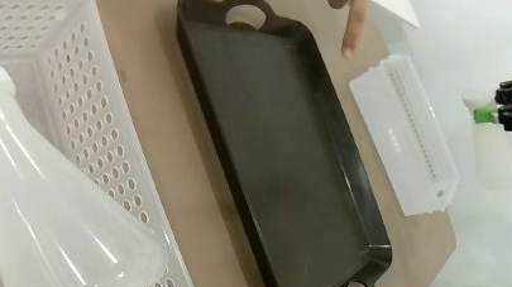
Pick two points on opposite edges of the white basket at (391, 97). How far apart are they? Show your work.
Physical size ≈ 27.8 cm
Opposite edges: (377, 65), (438, 210)
Apparent size = √((438 − 377)² + (210 − 65)²) = 157 px
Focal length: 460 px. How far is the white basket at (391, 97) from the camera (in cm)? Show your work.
Depth = focal length × physical size / apparent size = 460 × 27.8 / 157 = 81.5 cm
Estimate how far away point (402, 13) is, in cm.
135.4
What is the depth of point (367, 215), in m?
0.669
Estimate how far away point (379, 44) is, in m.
0.997
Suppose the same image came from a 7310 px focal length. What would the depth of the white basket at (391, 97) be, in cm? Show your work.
Depth = focal length × physical size / apparent size = 7310 × 27.8 / 157 = 1294.4 cm
